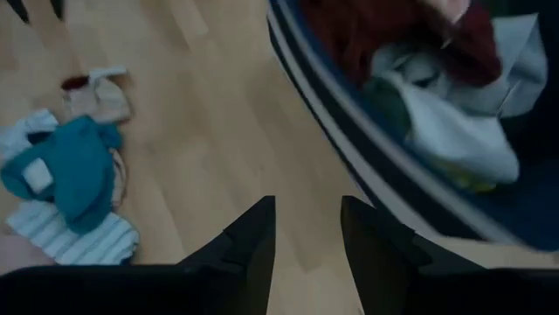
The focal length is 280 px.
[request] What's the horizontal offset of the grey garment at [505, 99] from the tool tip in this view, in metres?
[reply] 0.199 m to the right
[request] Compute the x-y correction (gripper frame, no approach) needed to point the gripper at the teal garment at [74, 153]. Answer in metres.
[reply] 0.289 m to the left, 0.069 m down
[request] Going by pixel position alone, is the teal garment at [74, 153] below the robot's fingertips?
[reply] no
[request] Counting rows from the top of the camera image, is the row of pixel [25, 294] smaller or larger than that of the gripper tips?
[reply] larger
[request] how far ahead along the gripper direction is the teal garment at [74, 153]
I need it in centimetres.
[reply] 25.8 cm
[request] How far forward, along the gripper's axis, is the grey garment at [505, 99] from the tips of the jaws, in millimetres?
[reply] 172 mm
